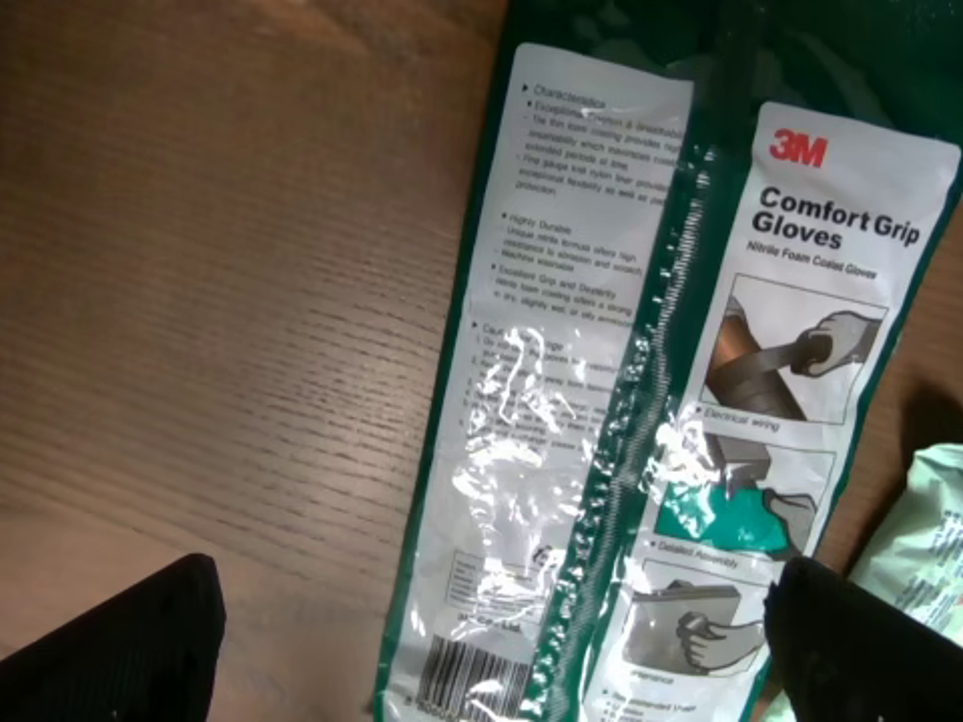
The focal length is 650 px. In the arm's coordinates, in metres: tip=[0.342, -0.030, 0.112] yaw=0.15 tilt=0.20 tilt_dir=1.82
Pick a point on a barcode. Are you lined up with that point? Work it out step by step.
Barcode: at (470, 682)
Spot straight below the gripper: (494, 383)
Gap right in the picture ≈ -0.007 m
Gap up in the picture ≈ -0.111 m
Picture right, in the arm's axes = (cos(yaw), sin(yaw)) = (cos(0.15), sin(0.15)) = (0.989, 0.149)
Picture up, in the arm's axes = (-sin(yaw), cos(yaw)) = (-0.149, 0.989)
Move = gap right × picture right + gap up × picture up = -0.007 × (0.989, 0.149) + (-0.111) × (-0.149, 0.989) = (0.010, -0.111) m
New position = tip + move = (0.342, -0.030) + (0.010, -0.111) = (0.352, -0.141) m
Length of the move = √(0.010² + (-0.111)²) = 0.111 m
Lined up (within 0.02 m)? 0.111 ≥ 0.02, so no
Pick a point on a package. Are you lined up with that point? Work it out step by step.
Package: at (733, 141)
Spot straight below the gripper: (494, 383)
Gap right in the picture ≈ 0.064 m
Gap up in the picture ≈ 0.071 m
Picture right, in the arm's axes = (cos(yaw), sin(yaw)) = (cos(0.15), sin(0.15)) = (0.989, 0.149)
Picture up, in the arm's axes = (-sin(yaw), cos(yaw)) = (-0.149, 0.989)
Move = gap right × picture right + gap up × picture up = 0.064 × (0.989, 0.149) + 0.071 × (-0.149, 0.989) = (0.053, 0.080) m
New position = tip + move = (0.342, -0.030) + (0.053, 0.080) = (0.395, 0.050) m
Length of the move = √(0.053² + 0.080²) = 0.096 m
Lined up (within 0.02 m)? 0.096 ≥ 0.02, so no
